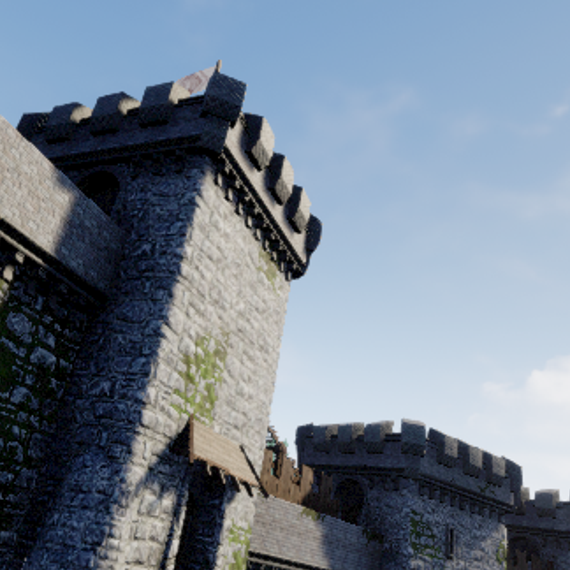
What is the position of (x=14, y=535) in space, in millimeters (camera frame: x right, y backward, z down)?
(-7767, -15672, 7112)

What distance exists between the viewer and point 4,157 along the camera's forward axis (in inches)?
570

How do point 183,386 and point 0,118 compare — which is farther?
point 183,386

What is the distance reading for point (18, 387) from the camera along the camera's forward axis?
51.5ft

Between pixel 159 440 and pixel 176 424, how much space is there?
1.05 m

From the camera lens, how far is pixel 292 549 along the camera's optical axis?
96.8ft

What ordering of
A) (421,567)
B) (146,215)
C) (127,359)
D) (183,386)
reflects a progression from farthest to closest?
(421,567)
(146,215)
(183,386)
(127,359)

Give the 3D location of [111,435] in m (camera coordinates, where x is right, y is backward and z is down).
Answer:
(-5.17, -16.33, 4.38)

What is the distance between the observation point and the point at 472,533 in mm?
39697

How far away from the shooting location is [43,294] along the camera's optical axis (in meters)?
16.6

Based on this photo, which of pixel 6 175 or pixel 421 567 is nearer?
pixel 6 175

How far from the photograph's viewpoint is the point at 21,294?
15.8m

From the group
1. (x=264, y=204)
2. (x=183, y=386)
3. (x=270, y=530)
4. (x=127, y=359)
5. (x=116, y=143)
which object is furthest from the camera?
(x=270, y=530)

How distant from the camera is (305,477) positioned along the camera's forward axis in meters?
32.3

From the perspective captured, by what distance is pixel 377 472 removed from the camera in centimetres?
3876

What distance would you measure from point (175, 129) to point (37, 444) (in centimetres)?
1209

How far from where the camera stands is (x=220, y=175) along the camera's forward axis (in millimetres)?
20957

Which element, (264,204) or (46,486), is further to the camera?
(264,204)

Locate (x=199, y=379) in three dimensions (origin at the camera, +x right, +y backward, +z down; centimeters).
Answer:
(-309, -1966, 322)

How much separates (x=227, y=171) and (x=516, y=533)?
147 ft

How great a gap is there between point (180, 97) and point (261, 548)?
2085 centimetres

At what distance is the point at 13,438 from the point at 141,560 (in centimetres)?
511

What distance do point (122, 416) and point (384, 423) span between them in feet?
85.6
